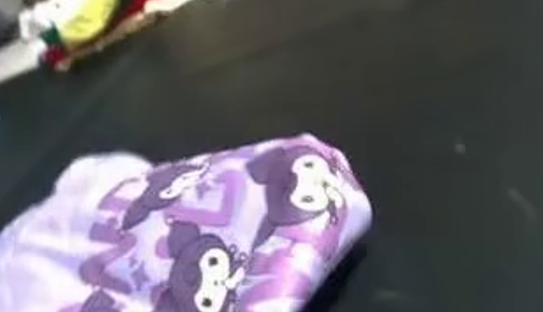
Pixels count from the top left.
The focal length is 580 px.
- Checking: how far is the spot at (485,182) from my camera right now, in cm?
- approx. 24.5 centimeters
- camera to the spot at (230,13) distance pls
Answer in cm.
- approx. 60.1 centimeters
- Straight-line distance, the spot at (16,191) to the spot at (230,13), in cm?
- approx. 27.8 centimeters
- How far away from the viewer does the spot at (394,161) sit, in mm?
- approx. 287 millimeters
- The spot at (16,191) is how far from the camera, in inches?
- approx. 21.5 inches
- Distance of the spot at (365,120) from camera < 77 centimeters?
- yes
